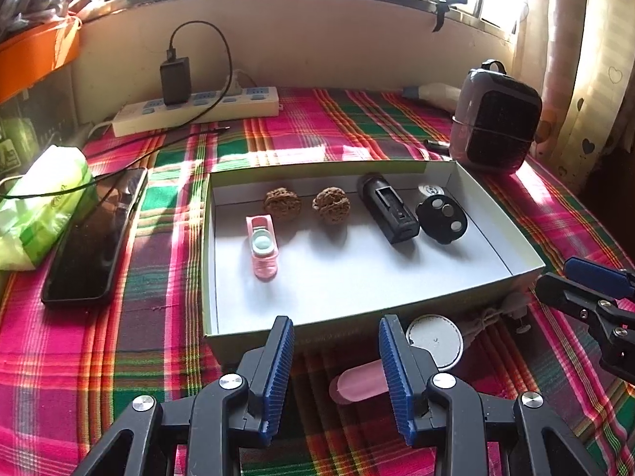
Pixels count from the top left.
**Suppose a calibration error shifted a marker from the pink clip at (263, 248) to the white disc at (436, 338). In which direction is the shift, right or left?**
right

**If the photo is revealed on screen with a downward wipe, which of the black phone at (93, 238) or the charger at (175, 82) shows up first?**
the charger

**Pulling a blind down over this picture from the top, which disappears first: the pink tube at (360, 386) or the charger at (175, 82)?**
the charger

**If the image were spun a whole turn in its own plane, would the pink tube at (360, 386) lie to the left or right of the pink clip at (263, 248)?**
right

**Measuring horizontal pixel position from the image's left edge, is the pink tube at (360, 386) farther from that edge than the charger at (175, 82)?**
yes

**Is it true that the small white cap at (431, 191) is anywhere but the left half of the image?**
yes

